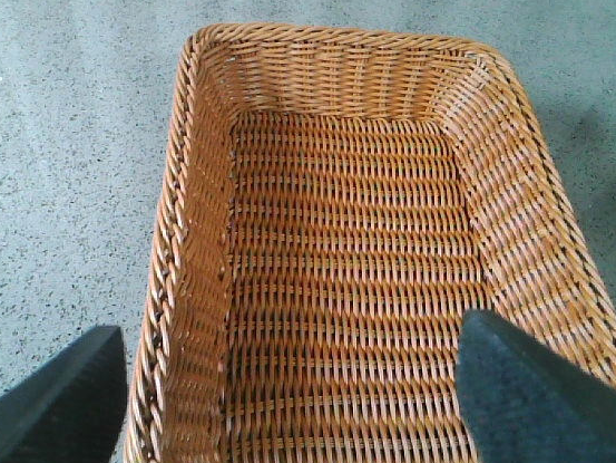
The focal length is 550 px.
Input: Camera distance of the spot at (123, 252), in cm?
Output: 35.4 centimeters
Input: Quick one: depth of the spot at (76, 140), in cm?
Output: 40.3 centimeters
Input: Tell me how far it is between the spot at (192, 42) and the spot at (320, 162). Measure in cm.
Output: 12.2 centimeters
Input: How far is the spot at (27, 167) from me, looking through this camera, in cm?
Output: 38.4 centimeters
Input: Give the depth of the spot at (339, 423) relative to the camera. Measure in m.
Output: 0.296 meters
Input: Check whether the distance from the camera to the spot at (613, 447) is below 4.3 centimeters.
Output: no
